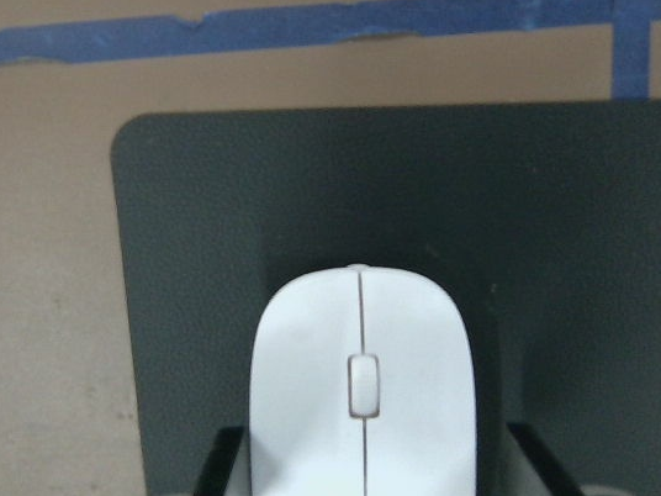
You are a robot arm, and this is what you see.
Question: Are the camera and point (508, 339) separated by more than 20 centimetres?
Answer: No

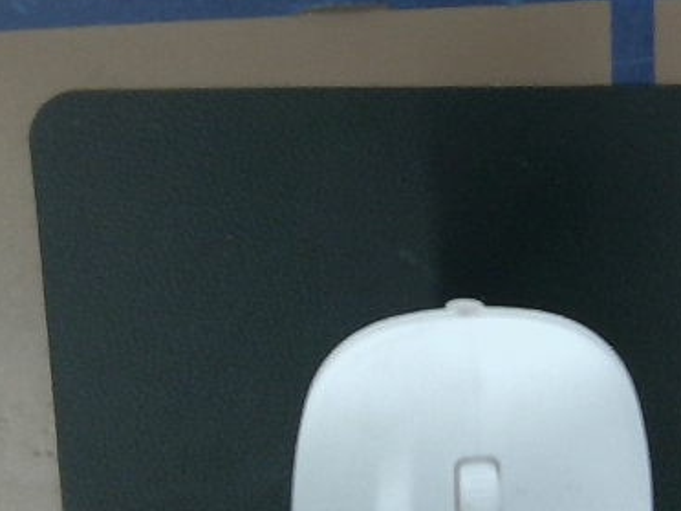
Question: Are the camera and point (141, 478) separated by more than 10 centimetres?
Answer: Yes

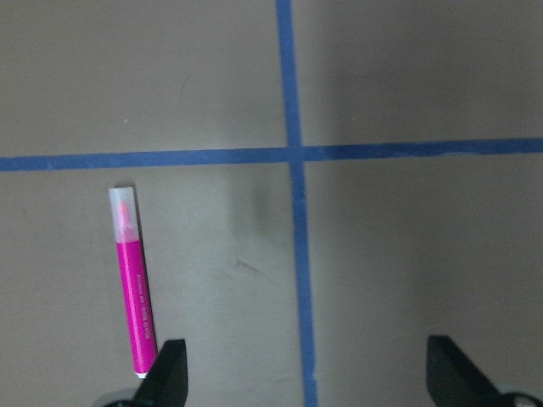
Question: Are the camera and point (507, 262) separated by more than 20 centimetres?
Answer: Yes

